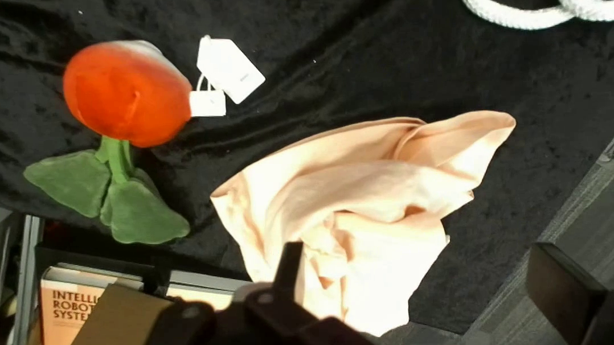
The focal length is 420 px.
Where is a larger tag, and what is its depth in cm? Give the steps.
Position in the image: (229, 71)
Endpoints: (209, 81), (242, 51)
Size in pixels = √((242 − 209)² + (81 − 51)²) = 45 px
True size ≈ 3.7 cm
Distance from the camera = focal length × true size / size in pixels = 420 × 3.7 / 45 = 34.5 cm
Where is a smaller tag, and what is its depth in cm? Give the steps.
Position in the image: (207, 99)
Endpoints: (189, 96), (224, 95)
Size in pixels = √((224 − 189)² + (96 − 95)²) = 35 px
True size ≈ 2.6 cm
Distance from the camera = focal length × true size / size in pixels = 420 × 2.6 / 35 = 31.2 cm
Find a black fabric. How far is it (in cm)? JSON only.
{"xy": [366, 55], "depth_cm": 34.3}
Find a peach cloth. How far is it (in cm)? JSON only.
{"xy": [353, 192], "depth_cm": 33.8}
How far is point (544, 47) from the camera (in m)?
0.346
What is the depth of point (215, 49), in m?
0.334
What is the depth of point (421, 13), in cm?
32.9
